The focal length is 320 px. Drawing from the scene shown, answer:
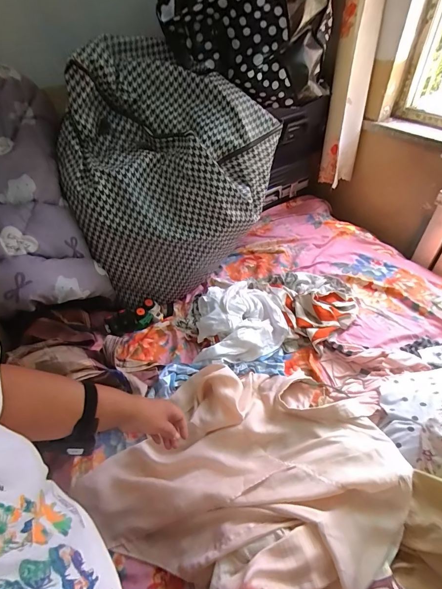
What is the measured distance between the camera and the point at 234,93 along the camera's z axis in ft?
3.245

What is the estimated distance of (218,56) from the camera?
3.517 feet

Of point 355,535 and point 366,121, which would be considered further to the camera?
point 366,121

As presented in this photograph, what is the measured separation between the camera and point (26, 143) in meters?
1.006

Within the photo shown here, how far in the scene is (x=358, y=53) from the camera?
1258 mm

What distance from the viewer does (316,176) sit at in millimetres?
1636

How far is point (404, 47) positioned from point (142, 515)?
1823mm

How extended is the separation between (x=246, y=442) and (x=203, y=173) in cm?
75.1

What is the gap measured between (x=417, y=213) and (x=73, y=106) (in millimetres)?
1415

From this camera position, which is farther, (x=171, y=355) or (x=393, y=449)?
(x=171, y=355)

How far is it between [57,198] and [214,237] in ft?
1.632

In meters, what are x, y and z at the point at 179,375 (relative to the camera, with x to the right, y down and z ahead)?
(-0.129, 0.247, 0.976)

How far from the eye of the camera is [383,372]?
37.14 inches

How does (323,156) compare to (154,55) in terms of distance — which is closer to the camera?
(154,55)

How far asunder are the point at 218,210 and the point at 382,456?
29.97 inches

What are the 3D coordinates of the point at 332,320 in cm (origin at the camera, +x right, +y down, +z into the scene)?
(36.8, 8.8, 107.3)

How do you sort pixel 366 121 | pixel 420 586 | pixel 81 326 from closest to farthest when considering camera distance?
pixel 420 586 → pixel 81 326 → pixel 366 121

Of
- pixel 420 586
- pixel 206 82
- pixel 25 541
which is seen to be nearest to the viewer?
pixel 25 541

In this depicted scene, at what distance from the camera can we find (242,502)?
0.696m

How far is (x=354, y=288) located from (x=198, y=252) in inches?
24.01

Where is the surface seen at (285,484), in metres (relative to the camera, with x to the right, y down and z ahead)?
(0.142, 0.420, 0.705)

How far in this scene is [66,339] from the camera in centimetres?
104.3

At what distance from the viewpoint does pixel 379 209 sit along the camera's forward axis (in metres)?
1.576
